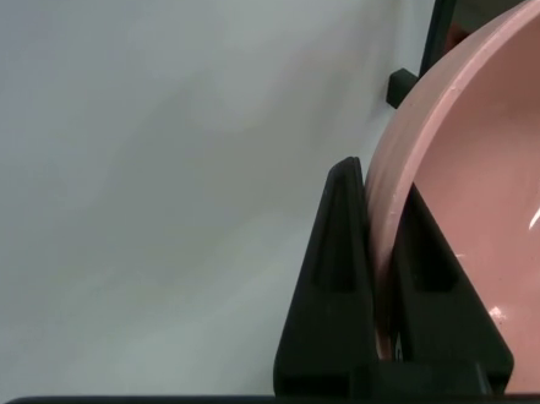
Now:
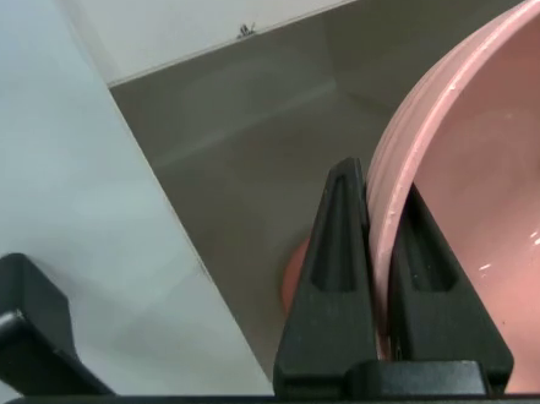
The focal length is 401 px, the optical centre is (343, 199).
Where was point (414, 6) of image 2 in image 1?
out of view
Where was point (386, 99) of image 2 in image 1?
out of view
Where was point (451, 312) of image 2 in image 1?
on the gripper
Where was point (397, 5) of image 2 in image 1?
out of view
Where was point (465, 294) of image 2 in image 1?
on the gripper
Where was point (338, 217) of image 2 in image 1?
on the gripper
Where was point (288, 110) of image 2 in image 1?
out of view
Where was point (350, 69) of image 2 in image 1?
out of view
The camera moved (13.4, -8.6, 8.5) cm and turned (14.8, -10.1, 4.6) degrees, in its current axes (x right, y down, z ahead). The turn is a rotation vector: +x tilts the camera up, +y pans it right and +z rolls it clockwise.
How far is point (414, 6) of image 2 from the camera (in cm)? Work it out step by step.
Same point in image 1: out of view, so can't triangulate
Depth ≈ 48.8 cm
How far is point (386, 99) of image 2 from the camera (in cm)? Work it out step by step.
Same point in image 1: out of view, so can't triangulate
Depth ≈ 61.0 cm
